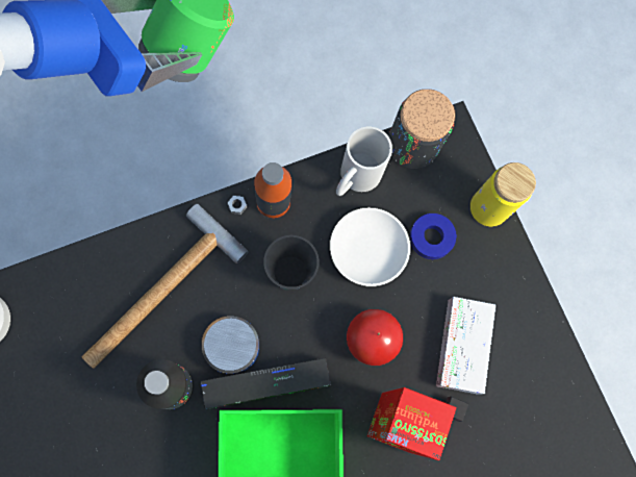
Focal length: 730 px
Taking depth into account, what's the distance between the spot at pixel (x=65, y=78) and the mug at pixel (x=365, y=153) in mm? 1146 millimetres.
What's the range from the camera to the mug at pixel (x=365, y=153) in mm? 1198 millimetres.
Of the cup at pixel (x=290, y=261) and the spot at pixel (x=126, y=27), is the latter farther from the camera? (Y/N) Y.
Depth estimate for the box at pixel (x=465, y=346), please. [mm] 1102 millimetres.
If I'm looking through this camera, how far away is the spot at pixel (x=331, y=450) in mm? 1087 millimetres.
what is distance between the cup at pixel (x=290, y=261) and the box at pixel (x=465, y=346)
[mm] 297 millimetres.
